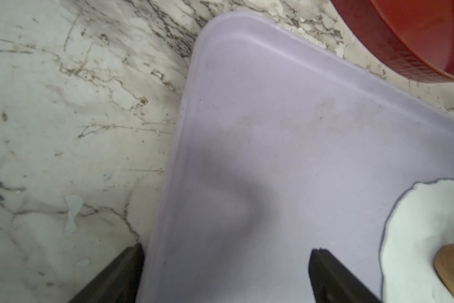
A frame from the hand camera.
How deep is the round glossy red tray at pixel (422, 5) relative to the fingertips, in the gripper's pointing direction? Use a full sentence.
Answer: Moving straight along its axis, the tool tip reaches the level of the round glossy red tray at pixel (422, 5) after 18.4 centimeters.
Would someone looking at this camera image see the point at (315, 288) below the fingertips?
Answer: Yes.
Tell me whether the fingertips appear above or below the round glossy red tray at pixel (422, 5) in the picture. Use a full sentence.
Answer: In the picture, the fingertips are below the round glossy red tray at pixel (422, 5).
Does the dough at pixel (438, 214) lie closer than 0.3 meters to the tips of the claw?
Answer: yes
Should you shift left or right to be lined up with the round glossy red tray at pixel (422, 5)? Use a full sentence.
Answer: With respect to the fingers, the round glossy red tray at pixel (422, 5) is located on the right.
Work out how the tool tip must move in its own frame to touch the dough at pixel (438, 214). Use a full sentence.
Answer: Using the gripper's own axes, the move from the fingertips to the dough at pixel (438, 214) is 16.8 centimeters right, 3.5 centimeters down and 5.9 centimeters forward.
